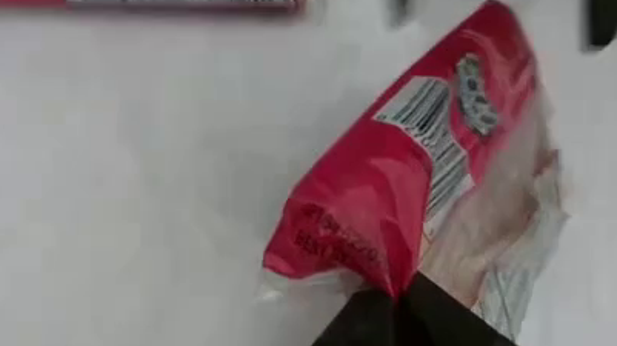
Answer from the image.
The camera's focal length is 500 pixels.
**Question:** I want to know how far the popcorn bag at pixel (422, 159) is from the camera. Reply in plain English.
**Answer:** Measured from the camera, the popcorn bag at pixel (422, 159) is 11.3 cm away.

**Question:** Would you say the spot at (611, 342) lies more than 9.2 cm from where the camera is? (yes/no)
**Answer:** Yes.

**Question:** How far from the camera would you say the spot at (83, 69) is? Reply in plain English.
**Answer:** The camera is separated from the spot at (83, 69) by 22.9 cm.

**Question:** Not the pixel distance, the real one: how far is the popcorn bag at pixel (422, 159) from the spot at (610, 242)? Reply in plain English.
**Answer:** distance from the popcorn bag at pixel (422, 159) to the spot at (610, 242) is roughly 15.0 cm

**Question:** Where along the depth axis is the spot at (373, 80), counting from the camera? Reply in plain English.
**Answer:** The estimated depth of the spot at (373, 80) from the camera is 24.4 cm.

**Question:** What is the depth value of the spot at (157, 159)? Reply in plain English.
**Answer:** Measured from the camera, the spot at (157, 159) is 21.0 cm away.

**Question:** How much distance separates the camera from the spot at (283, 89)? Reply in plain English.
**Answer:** The spot at (283, 89) has a depth from the camera of 23.5 cm.

